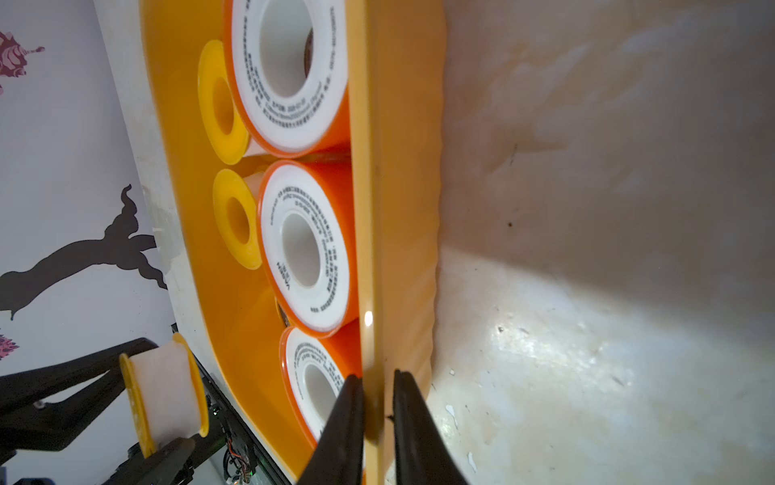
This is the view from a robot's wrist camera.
<question>wrist camera vertical offset from the gripper axis to the white-faced orange spool at x=305, y=192
Report lengths in millimeters. A rough figure will do.</question>
<answer>up: 54</answer>
<question>How far does the white-faced orange spool at x=305, y=192 sit to either side of the jaws? Report lengths in millimeters. A rough figure will do.</question>
<answer>left: 30</answer>
<question>How far must I push the gripper forward so the fingertips line up with the white-faced orange spool at x=305, y=192? Report lengths in millimeters. A rough figure will do. Leave out the unit.</question>
<answer>40</answer>
